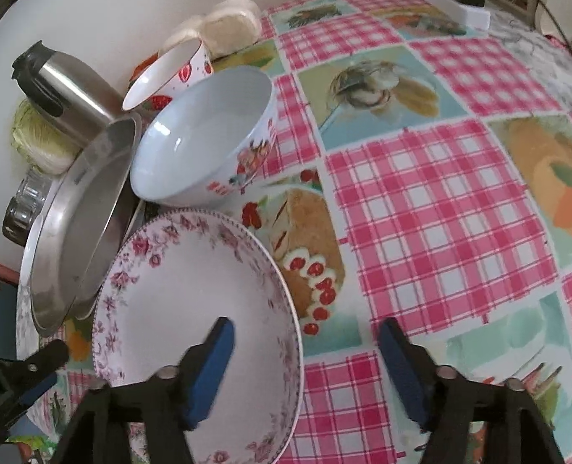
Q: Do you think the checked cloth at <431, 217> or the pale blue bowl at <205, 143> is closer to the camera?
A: the checked cloth
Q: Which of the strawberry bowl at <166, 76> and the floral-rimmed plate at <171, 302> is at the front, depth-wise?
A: the floral-rimmed plate
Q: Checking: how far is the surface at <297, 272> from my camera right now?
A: 0.145m
